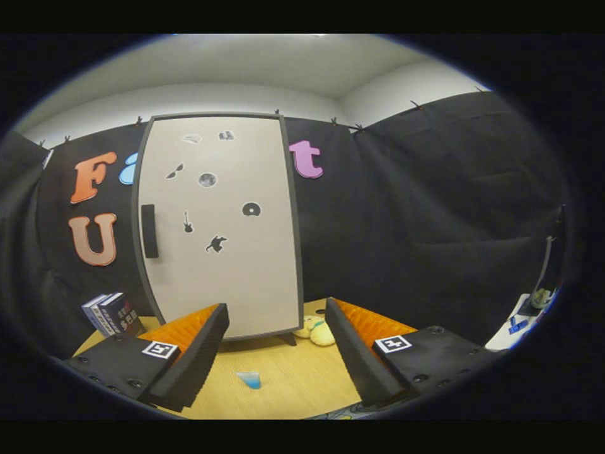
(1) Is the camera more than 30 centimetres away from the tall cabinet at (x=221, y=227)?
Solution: Yep.
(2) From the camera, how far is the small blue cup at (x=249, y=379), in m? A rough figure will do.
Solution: 0.35
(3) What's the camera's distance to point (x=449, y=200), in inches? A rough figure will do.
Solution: 34
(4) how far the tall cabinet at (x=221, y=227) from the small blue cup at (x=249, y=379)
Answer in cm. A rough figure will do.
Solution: 44
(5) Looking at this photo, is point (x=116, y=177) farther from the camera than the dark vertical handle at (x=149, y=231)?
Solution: Yep.
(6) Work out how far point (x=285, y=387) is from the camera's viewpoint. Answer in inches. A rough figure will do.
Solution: 15
